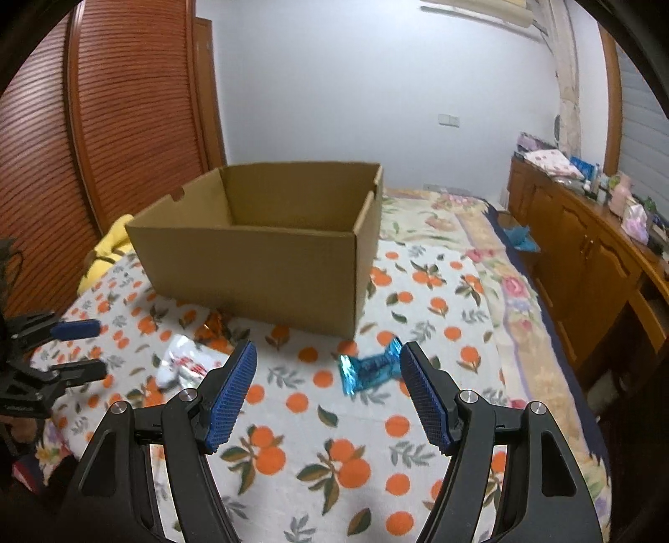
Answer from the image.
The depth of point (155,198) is 91.3cm.
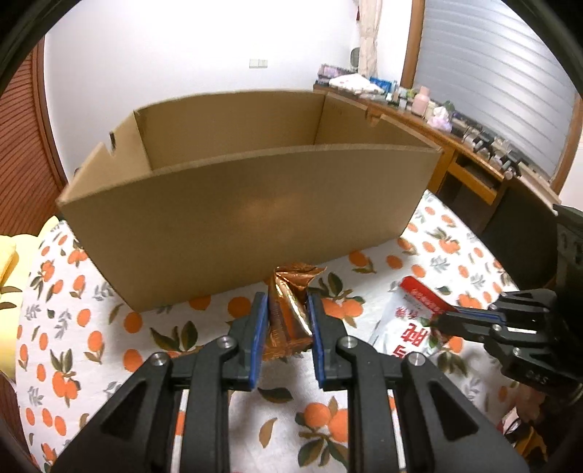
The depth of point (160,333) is 15.1cm.
